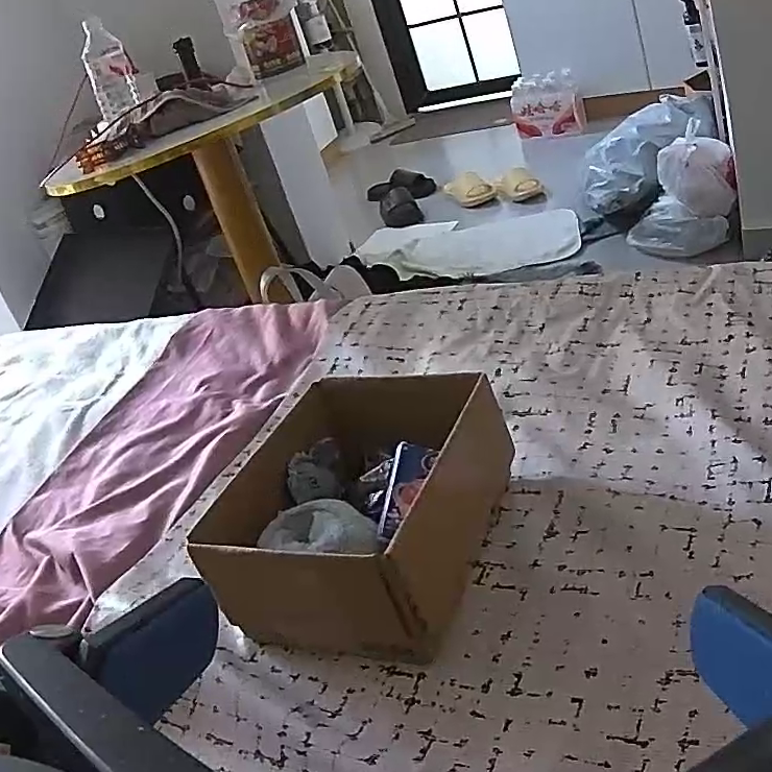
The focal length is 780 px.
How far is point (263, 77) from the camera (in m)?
1.26
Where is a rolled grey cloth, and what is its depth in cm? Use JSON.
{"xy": [322, 526], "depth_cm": 51.6}
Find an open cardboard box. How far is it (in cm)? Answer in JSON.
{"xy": [322, 585], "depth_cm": 45.2}
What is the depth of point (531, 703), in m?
0.43
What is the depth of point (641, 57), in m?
2.58
